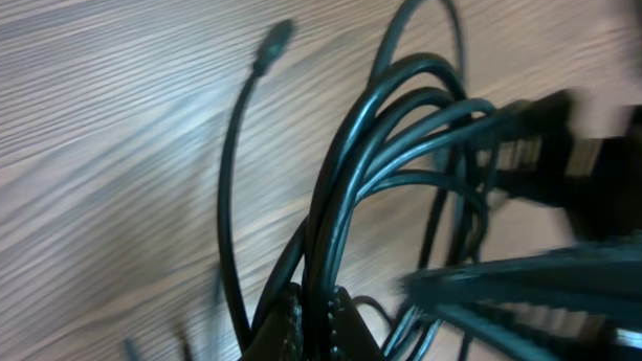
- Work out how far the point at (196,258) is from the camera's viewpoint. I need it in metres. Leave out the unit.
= 0.284
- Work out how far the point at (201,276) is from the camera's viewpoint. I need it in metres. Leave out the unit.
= 0.285
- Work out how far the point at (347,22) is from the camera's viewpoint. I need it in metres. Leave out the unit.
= 0.339
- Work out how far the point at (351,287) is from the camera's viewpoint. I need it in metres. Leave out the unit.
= 0.334
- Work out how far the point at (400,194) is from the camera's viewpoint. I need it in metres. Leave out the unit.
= 0.357
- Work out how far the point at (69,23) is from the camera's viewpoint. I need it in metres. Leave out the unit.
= 0.255
